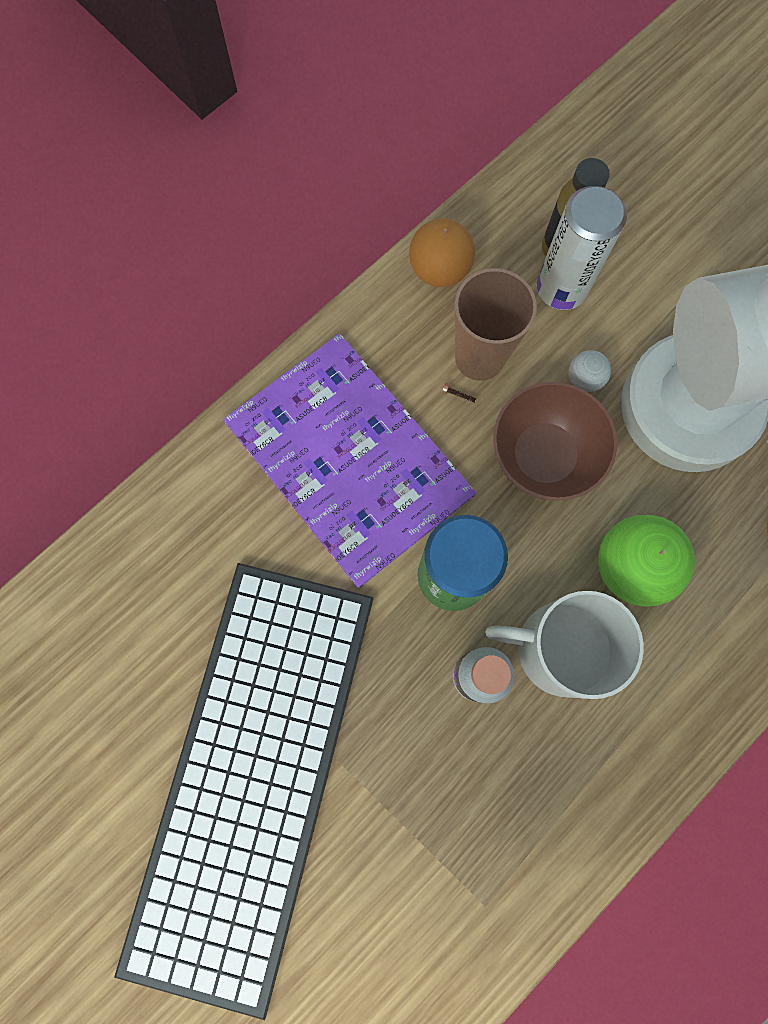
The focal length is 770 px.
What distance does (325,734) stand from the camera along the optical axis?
0.679 metres

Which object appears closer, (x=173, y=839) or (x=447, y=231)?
(x=173, y=839)

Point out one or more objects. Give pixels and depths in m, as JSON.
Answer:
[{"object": "bottle", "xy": [483, 675], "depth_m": 0.614}, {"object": "can", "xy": [462, 562], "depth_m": 0.605}]

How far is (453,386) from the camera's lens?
769mm

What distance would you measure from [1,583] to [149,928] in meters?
1.114

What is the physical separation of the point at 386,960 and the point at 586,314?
2.063 ft

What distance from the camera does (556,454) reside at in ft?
2.454

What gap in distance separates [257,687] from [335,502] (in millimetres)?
183

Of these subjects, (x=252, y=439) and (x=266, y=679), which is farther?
(x=252, y=439)

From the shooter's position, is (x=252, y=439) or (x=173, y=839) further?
(x=252, y=439)

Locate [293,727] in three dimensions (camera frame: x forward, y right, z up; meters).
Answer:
(0.680, -0.080, -0.189)

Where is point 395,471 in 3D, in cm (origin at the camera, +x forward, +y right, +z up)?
(73.9, 1.1, 3.9)

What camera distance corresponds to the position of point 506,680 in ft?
2.011

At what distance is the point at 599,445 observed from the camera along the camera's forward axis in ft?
2.396

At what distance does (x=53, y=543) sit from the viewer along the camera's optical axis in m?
0.732

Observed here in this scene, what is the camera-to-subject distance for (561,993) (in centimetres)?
141.5

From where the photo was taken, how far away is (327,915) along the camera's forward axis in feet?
2.176

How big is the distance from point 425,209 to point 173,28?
625 millimetres
